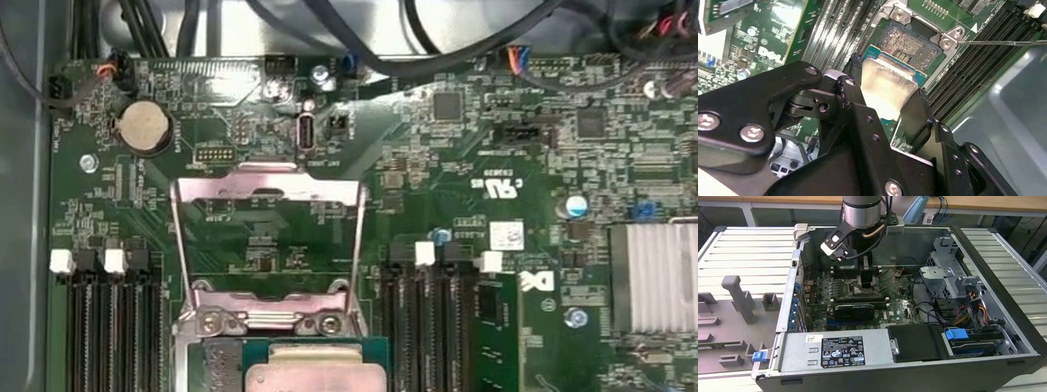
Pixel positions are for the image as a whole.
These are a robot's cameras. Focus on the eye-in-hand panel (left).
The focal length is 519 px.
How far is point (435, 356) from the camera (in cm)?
20.0
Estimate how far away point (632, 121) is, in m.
0.21
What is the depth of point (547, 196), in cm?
20.6
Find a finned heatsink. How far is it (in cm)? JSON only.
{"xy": [662, 276], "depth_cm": 19.6}
